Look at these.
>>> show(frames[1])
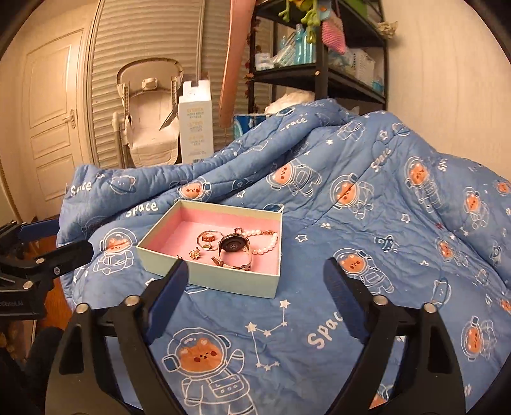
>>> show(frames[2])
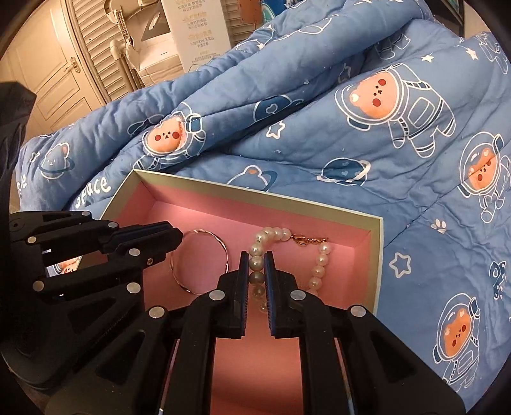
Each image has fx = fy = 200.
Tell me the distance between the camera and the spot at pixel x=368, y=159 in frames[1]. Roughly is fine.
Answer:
That's 370 mm.
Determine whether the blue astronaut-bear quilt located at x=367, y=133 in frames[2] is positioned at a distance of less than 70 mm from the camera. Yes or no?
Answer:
No
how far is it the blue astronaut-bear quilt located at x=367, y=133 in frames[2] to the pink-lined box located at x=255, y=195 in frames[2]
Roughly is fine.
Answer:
Around 112 mm.
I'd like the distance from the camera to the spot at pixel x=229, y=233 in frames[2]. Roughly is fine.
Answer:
Maybe 162 mm.
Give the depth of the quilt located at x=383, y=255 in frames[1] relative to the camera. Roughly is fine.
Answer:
Close to 303 mm.
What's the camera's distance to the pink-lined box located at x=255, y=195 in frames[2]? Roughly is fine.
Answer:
125 mm from the camera.
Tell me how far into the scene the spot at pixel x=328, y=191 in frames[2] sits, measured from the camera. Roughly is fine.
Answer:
171 mm.
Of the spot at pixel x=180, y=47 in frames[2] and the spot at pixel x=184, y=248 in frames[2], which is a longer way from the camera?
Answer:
I'd go with the spot at pixel x=180, y=47 in frames[2].
